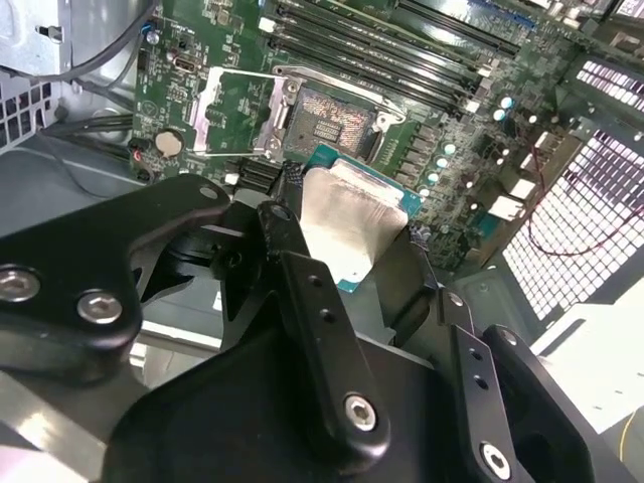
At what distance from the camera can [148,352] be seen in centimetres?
41.2

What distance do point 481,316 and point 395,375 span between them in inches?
9.14

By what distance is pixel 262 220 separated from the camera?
0.348 feet

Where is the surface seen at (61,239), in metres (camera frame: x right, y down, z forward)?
(-0.044, 0.000, 0.067)

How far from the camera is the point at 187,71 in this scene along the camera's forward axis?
0.923 feet

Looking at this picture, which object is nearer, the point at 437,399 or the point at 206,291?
the point at 437,399

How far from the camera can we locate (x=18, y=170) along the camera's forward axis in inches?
11.43

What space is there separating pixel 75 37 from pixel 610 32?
0.347m

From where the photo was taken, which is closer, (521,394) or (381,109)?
(521,394)

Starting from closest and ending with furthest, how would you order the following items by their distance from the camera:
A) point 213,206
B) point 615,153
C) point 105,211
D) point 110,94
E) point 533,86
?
point 105,211 → point 213,206 → point 615,153 → point 533,86 → point 110,94

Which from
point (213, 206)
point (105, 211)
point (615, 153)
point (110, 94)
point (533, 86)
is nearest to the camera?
point (105, 211)

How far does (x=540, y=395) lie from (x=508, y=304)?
8.28 inches

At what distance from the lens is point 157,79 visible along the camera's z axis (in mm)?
286

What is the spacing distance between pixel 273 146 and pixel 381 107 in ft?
0.282

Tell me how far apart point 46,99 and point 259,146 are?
0.527ft

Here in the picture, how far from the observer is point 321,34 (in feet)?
0.866

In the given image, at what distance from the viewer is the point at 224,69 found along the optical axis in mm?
278

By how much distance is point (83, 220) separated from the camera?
74 millimetres

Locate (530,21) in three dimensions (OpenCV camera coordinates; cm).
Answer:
(13.6, -14.1, 25.5)

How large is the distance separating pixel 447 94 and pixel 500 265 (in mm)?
140

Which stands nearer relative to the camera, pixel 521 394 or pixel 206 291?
pixel 521 394

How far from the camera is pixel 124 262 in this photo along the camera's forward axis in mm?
70

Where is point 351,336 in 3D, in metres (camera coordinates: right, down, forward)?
(0.006, 0.018, 0.076)
